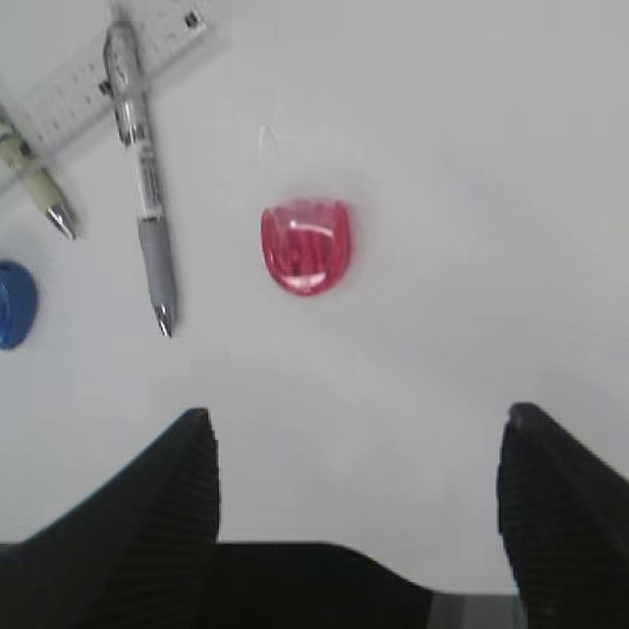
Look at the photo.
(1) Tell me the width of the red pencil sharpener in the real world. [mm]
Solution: 38 mm
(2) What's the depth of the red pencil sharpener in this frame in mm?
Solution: 274 mm
